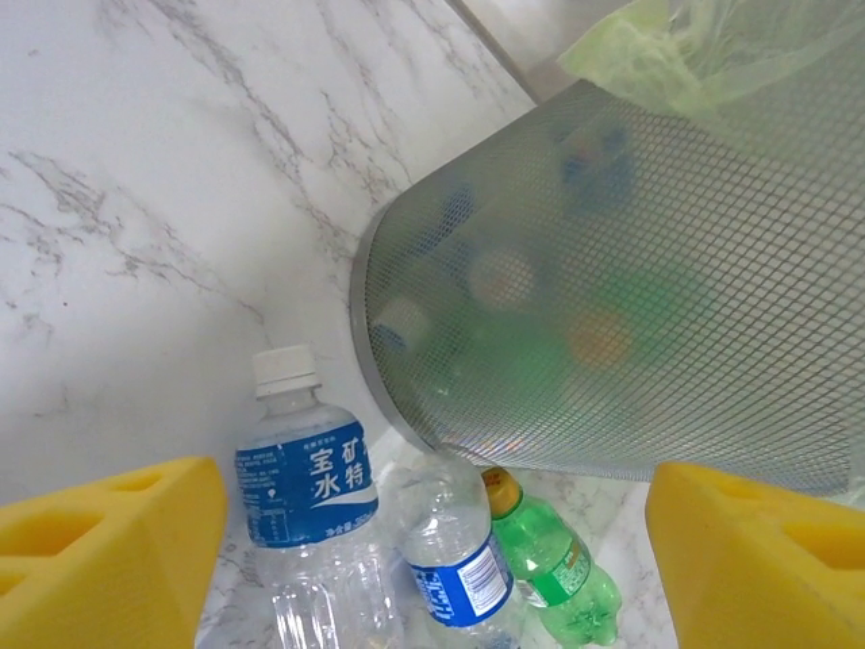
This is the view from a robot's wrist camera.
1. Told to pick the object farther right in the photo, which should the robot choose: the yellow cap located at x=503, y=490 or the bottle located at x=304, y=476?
The yellow cap.
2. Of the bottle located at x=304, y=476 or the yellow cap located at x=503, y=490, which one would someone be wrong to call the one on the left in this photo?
The yellow cap.
